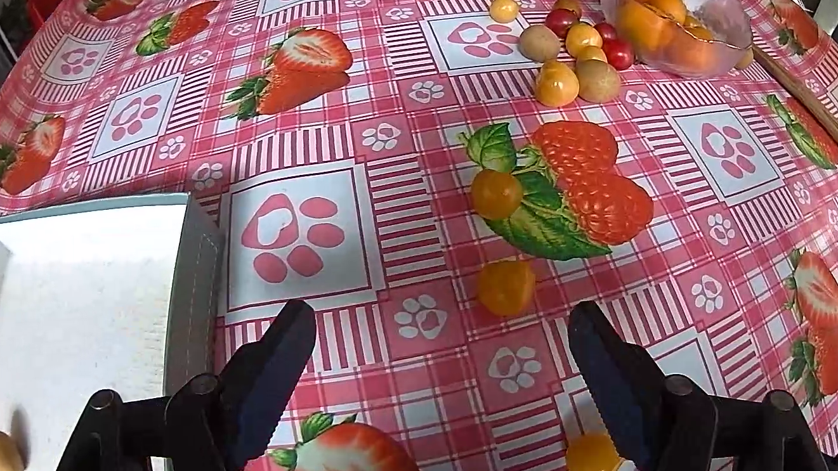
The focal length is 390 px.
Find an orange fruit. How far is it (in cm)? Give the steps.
Position in the image: (505, 287)
Opposite edges: (476, 288), (535, 288)
Span in pixels = 535 − 476 = 59 px
True span ≈ 2.1 cm
Distance = focal length × true span / span in pixels = 390 × 2.1 / 59 = 13.9 cm
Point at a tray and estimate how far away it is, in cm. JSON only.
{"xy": [186, 274], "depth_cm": 11.9}
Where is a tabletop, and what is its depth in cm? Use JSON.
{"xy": [373, 71], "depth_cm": 22.3}
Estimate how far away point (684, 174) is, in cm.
18.4
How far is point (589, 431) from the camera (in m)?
0.119
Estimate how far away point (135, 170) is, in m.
0.183
